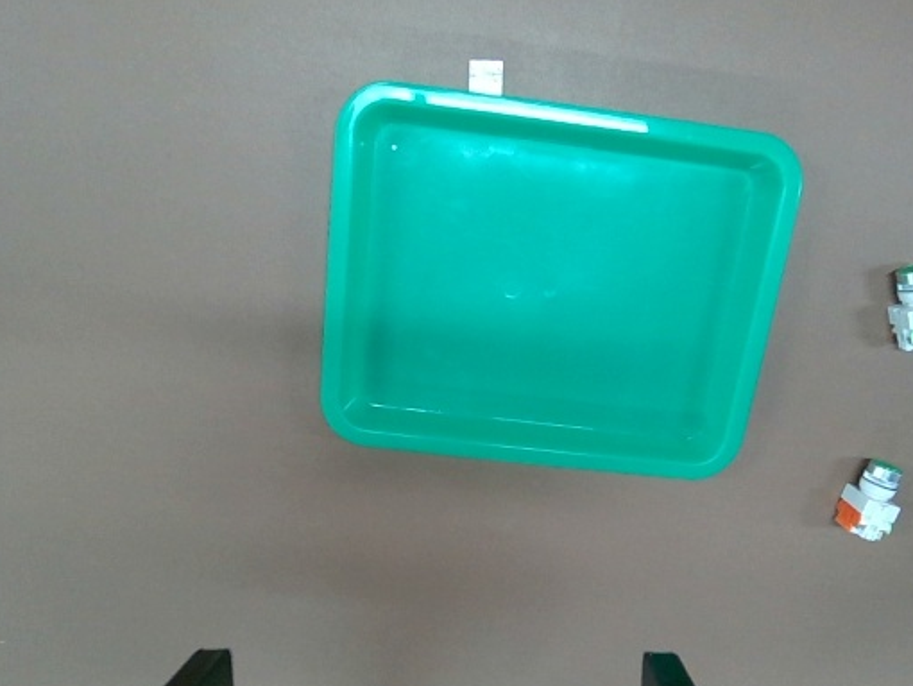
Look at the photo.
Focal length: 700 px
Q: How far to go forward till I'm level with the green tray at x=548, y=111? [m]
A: approximately 0.331 m
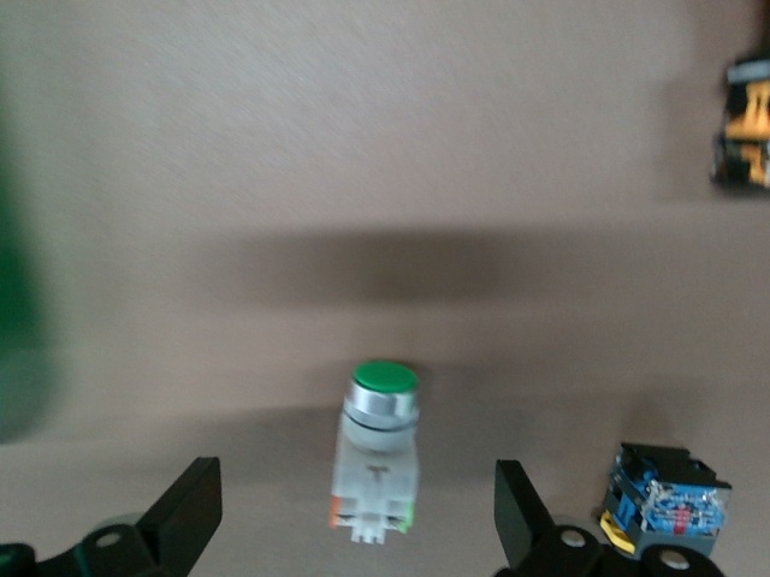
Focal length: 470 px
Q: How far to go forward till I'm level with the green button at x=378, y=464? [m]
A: approximately 0.009 m
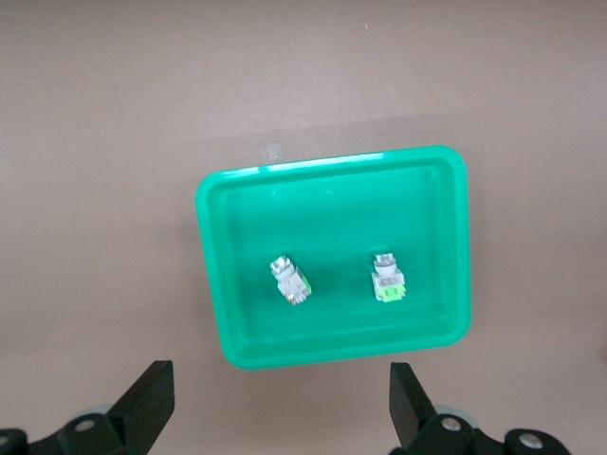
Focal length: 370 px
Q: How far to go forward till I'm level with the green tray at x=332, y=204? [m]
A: approximately 0.316 m
